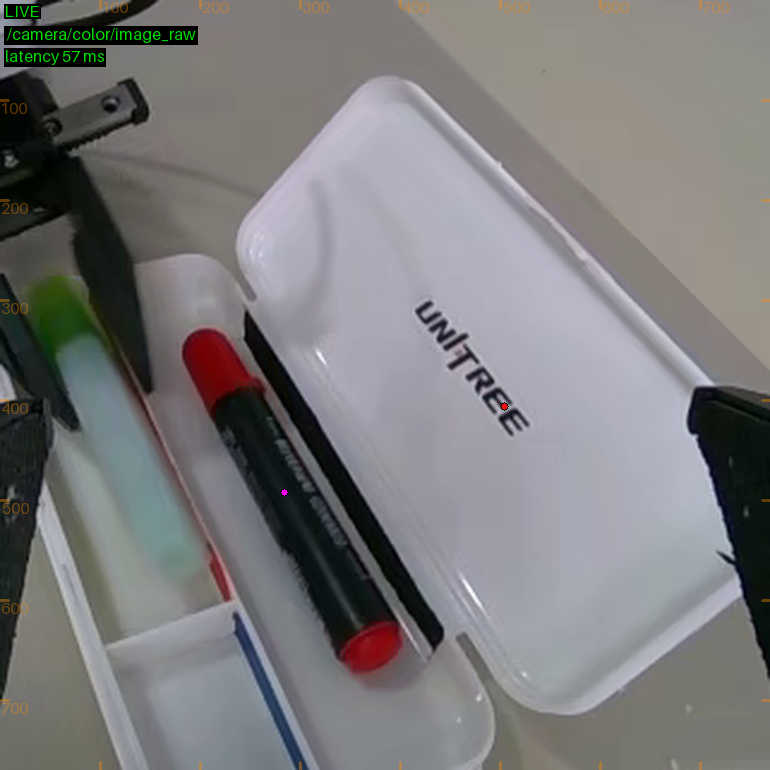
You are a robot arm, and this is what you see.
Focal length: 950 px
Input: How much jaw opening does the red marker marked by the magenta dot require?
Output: 17 mm
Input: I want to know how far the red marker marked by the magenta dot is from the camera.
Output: 274 mm
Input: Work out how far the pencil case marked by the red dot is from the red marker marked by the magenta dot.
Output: 67 mm
